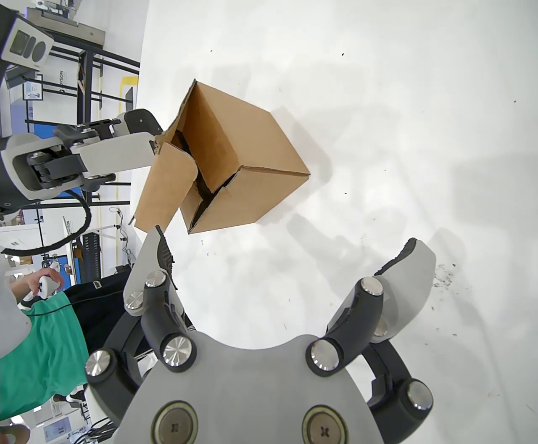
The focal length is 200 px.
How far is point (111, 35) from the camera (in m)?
2.375
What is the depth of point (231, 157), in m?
0.123
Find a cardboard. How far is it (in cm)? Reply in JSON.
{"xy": [225, 164], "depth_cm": 12.7}
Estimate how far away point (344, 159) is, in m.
0.153
